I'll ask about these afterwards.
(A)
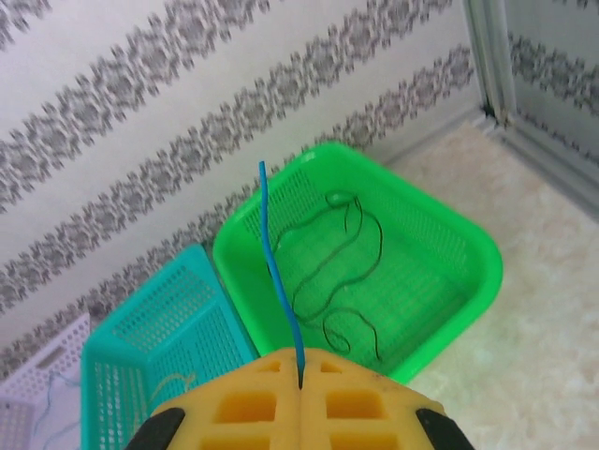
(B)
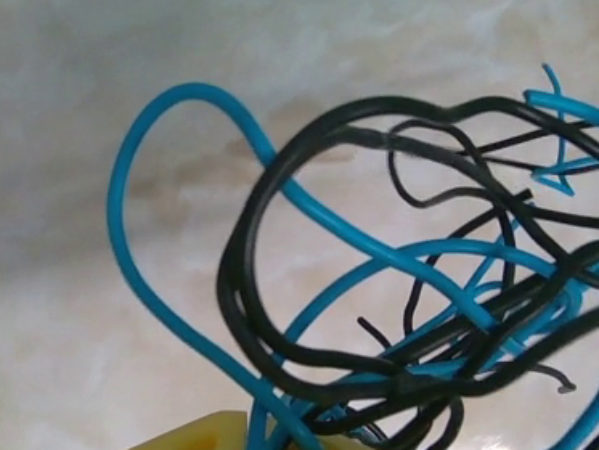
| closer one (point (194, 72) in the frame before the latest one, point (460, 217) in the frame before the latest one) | Point (460, 217) in the frame before the latest one |
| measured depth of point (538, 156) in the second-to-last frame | 513 millimetres |
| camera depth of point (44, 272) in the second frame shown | 195 millimetres |
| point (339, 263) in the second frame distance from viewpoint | 225 millimetres |
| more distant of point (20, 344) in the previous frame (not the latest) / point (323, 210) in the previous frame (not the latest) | Point (20, 344) in the previous frame (not the latest) |
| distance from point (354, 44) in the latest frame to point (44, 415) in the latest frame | 167 millimetres |
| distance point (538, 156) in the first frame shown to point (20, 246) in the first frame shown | 802 millimetres |
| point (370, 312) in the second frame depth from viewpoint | 227 millimetres |
